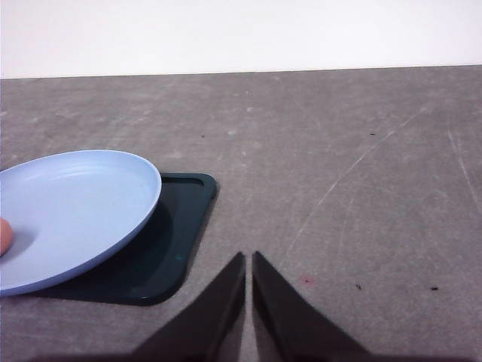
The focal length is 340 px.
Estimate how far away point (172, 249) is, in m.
0.284
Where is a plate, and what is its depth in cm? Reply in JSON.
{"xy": [74, 207], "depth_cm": 33.3}
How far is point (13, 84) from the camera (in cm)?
71.1
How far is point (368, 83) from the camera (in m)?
0.601
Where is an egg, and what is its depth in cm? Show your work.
Location: (5, 229)
Edges: (6, 220), (6, 250)
Size in pixels = 250 - 220 = 30 px
Actual size: about 2.4 cm
Depth = focal length * actual size / size in pixels = 340 * 2.4 / 30 = 27.2 cm
